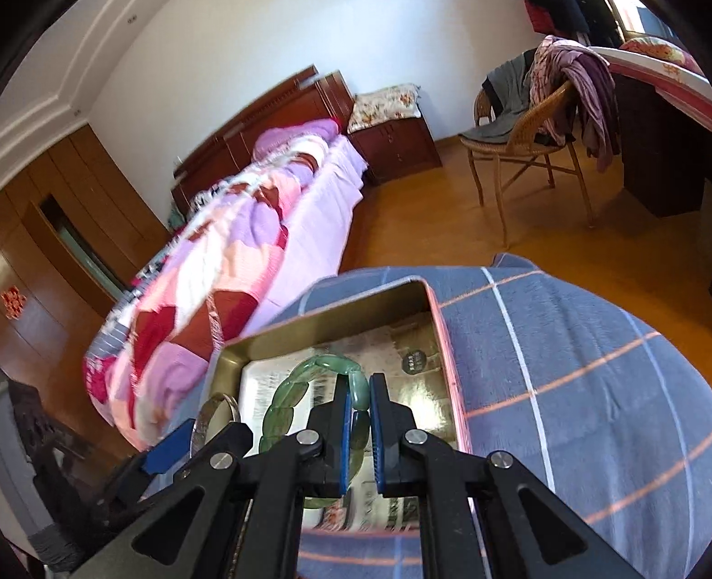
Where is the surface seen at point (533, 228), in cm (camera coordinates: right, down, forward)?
(76.0, -27.4, 101.4)

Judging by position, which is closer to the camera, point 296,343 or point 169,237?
point 296,343

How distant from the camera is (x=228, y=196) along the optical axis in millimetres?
1370

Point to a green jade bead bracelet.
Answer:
[286,397]

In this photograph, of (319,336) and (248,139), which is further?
(248,139)

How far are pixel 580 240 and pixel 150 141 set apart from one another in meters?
3.625

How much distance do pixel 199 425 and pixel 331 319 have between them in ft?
0.458

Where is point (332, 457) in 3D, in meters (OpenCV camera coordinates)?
(-0.007, 0.046, 0.067)

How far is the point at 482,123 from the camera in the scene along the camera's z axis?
100.6cm

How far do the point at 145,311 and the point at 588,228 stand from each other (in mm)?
1699

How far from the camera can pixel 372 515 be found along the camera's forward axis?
0.126 metres

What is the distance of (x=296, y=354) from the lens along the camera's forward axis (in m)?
0.243

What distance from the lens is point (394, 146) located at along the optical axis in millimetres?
1697

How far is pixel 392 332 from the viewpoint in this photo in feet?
0.686

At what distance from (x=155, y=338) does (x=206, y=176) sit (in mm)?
2084

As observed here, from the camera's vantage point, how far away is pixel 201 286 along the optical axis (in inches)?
28.14

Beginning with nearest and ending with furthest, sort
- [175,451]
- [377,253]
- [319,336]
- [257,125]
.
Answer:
[175,451], [319,336], [377,253], [257,125]

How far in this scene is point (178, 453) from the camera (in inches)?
5.77

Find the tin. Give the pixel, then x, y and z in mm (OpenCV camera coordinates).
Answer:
(414,287), at (38, -1, 179)
